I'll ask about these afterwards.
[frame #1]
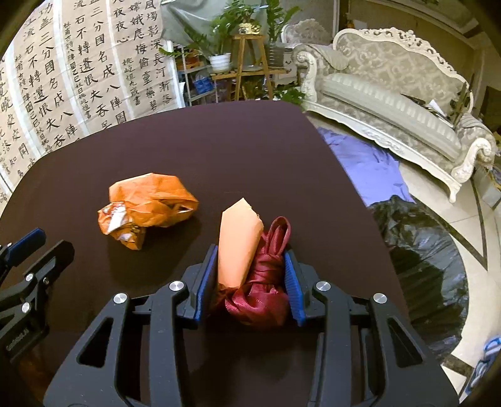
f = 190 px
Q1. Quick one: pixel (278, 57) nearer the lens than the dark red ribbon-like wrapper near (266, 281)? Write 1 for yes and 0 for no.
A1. 0

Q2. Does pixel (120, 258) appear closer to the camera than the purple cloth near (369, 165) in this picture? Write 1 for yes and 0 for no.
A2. 1

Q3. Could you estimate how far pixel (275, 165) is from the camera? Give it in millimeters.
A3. 201 millimeters.

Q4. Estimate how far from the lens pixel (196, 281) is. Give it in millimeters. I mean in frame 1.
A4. 81 millimeters.

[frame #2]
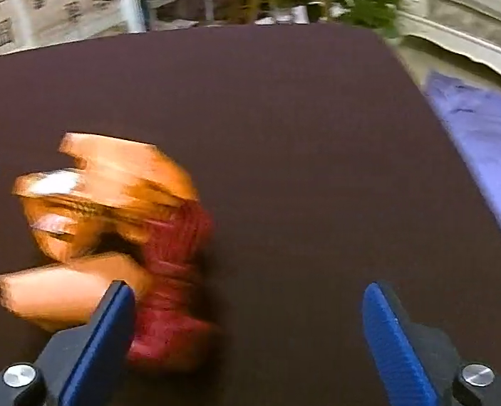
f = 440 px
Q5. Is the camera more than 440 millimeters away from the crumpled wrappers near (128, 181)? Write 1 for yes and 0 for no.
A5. 0

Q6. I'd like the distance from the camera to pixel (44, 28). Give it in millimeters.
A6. 1049 millimeters.

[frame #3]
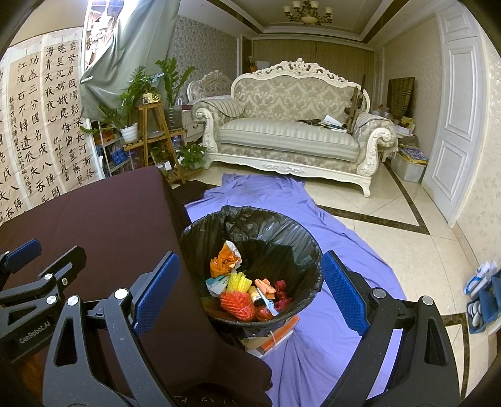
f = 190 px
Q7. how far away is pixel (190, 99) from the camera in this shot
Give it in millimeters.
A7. 2808 millimeters.

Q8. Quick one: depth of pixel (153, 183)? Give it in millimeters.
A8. 403 millimeters.

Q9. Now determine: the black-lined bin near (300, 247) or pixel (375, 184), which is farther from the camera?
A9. Pixel (375, 184).

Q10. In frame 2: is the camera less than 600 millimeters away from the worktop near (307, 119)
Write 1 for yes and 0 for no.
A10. 1

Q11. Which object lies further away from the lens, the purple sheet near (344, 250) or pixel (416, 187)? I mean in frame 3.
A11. Pixel (416, 187).

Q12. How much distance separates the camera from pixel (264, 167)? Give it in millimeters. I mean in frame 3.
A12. 1725 millimeters.

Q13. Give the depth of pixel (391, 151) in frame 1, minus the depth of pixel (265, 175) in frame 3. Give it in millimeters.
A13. -537 millimeters.

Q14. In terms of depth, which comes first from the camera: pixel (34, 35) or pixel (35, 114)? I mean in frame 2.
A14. Pixel (35, 114).

